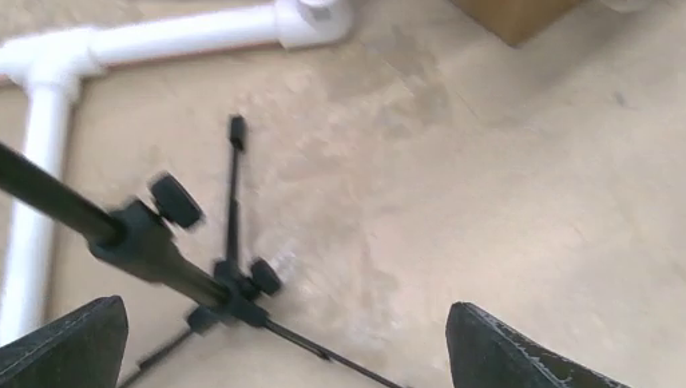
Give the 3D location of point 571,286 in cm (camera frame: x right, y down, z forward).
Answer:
(12.2, 5.0, 31.3)

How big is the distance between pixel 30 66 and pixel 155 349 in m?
0.212

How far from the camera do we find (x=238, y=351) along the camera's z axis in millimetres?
324

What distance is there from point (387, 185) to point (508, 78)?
0.101 metres

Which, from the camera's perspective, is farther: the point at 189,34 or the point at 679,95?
the point at 189,34

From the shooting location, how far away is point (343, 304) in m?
0.326

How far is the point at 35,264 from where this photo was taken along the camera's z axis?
338mm

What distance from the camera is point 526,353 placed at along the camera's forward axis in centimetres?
10.3

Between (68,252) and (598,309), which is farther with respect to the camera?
(68,252)

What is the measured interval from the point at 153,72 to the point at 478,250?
9.89 inches

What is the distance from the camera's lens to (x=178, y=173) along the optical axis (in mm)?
371

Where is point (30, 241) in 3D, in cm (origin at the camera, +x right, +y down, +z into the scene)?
(-19.1, 2.9, 34.0)

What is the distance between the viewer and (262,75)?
38.9 centimetres

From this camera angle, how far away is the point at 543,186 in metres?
0.335

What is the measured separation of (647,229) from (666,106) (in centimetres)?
7.6

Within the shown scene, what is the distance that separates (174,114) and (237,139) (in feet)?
0.189

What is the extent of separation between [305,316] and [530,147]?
0.164 meters

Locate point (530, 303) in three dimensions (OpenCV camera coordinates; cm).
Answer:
(10.0, 5.9, 31.3)

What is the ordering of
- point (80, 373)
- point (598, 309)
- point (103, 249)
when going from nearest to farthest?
1. point (80, 373)
2. point (103, 249)
3. point (598, 309)

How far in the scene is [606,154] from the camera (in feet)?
1.106

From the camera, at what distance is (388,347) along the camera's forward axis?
12.38 inches

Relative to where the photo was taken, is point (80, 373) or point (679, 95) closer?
point (80, 373)

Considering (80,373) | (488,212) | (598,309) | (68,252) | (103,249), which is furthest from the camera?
(68,252)
